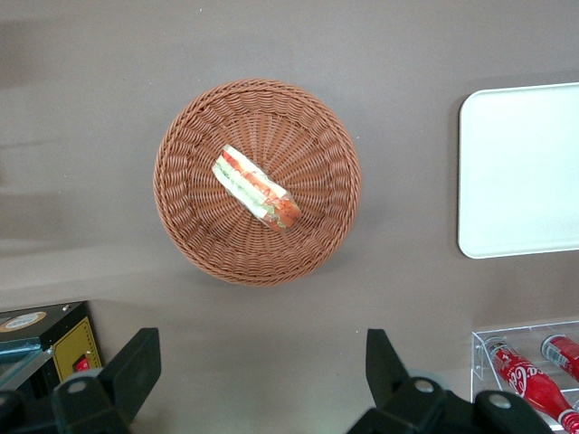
Question: Can you estimate how wide the basket actually is (m)? Number only.
Answer: 0.29

Question: What's the camera's distance to the basket (m)? Number only.
Answer: 0.52

